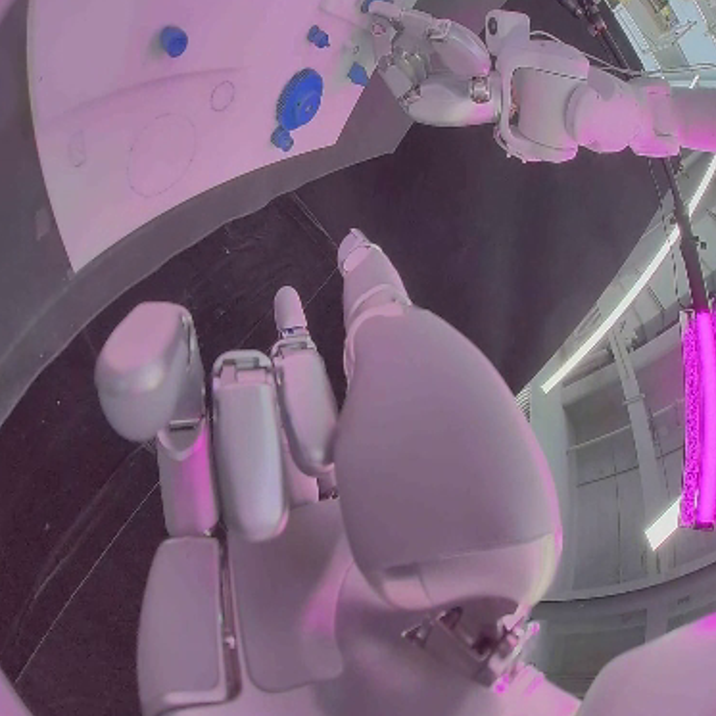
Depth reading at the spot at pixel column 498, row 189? The spot at pixel column 498, row 189 sits about 81.3 cm away.
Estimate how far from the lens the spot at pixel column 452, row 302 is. I'd estimate 103.0 cm.
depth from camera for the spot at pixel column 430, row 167 It's roughly 83.2 cm from the lens.
